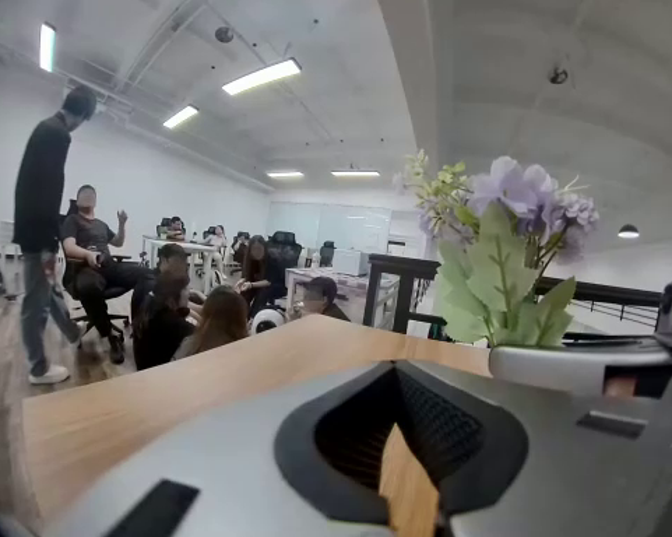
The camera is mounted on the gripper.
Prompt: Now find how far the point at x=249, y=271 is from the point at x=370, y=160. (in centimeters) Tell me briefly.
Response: As the crow flies, the point at x=370, y=160 to the point at x=249, y=271 is 426.5 cm.

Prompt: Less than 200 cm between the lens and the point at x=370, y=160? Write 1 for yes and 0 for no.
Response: 0

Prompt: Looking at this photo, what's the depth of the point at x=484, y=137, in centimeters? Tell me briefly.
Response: From the viewpoint of this photo, the point at x=484, y=137 is 277.5 cm away.

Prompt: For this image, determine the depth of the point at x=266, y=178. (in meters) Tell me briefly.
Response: The point at x=266, y=178 is at a depth of 6.201 m.

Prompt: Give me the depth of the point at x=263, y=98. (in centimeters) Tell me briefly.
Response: Along the camera's viewing axis, the point at x=263, y=98 is 331.4 cm out.

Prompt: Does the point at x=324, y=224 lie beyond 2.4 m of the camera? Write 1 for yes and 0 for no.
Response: 1

